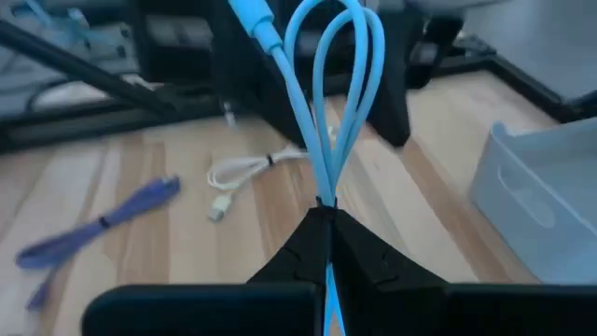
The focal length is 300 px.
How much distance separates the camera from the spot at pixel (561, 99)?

~0.390m.

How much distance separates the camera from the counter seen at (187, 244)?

~0.301m.

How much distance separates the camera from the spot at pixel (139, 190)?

~0.340m.

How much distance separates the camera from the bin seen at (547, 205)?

~0.223m.

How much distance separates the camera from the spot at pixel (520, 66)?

~0.457m.

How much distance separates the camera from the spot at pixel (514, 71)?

~0.454m.

